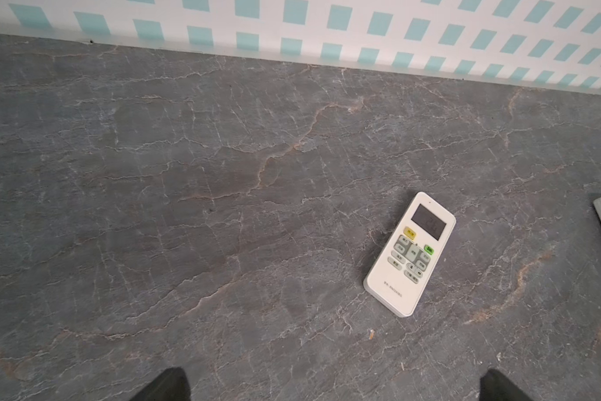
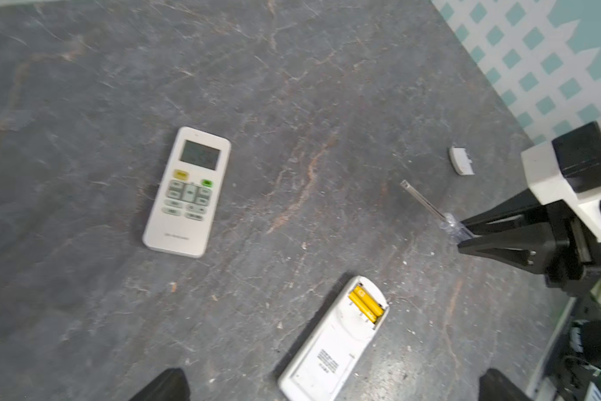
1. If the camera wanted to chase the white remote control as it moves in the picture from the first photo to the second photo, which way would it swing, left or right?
Left.
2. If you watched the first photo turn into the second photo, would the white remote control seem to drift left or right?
Left.
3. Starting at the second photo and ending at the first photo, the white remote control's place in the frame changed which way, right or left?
Right.
